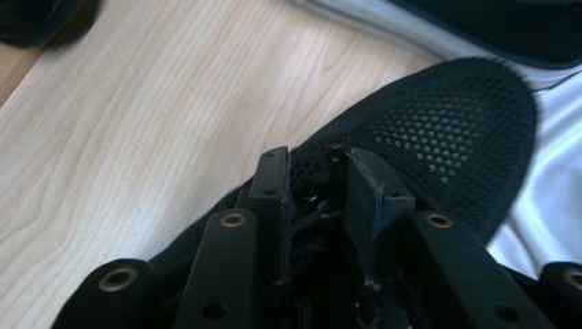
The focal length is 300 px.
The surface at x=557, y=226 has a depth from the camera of 191 mm.
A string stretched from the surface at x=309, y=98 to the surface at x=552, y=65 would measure 132 mm.
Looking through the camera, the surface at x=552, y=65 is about 157 mm away.
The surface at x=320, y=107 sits 192 mm from the camera.
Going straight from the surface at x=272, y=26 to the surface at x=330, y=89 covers 63 mm.
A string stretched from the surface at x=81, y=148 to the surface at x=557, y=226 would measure 316 mm.
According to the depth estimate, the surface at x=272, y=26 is 208 mm from the camera.
